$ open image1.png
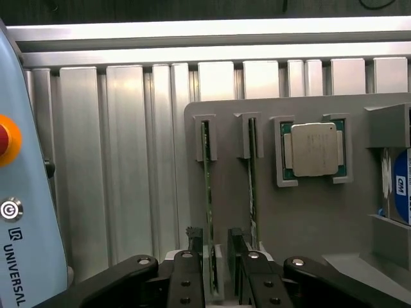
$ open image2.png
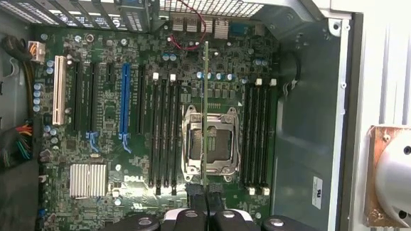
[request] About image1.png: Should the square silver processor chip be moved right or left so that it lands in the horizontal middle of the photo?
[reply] left
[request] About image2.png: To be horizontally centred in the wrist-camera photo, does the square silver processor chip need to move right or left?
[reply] right
